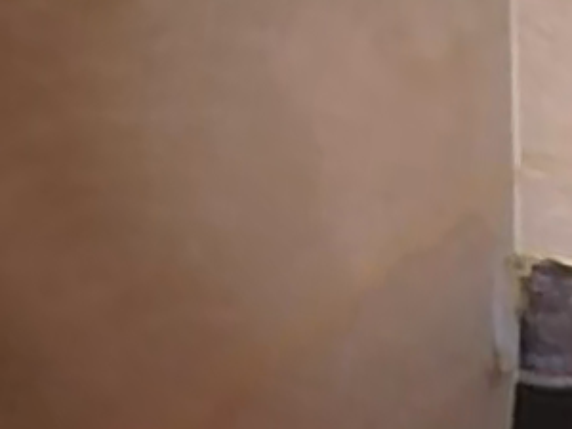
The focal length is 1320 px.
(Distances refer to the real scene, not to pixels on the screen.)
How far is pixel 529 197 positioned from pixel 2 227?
0.39 meters

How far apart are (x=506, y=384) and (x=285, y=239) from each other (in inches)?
12.31

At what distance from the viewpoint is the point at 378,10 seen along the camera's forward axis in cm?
70.4

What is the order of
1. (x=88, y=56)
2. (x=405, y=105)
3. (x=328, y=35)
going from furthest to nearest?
(x=405, y=105), (x=328, y=35), (x=88, y=56)

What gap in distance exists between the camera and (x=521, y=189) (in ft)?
2.75

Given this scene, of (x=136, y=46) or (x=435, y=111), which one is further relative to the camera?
(x=435, y=111)

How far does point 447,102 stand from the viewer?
0.77 metres

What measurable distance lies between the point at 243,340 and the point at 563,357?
0.30 metres

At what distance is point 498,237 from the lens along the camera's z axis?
0.87 meters

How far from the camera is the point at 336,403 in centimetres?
80.3

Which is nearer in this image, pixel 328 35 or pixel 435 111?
pixel 328 35

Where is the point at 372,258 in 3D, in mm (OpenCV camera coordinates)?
(51, 26, 777)

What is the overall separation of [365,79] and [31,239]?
216mm

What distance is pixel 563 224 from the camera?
0.85 metres

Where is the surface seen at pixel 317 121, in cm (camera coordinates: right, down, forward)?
(1.6, -4.8, 68.2)

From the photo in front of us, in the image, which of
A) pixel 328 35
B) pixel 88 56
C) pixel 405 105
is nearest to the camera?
pixel 88 56

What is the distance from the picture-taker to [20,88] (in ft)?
1.79

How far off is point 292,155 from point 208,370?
121 mm

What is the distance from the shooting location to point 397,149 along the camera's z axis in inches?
29.69

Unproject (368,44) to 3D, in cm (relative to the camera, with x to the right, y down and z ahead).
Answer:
(4.4, -9.1, 70.7)

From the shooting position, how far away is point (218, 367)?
2.281ft

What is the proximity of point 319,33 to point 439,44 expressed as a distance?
0.11m
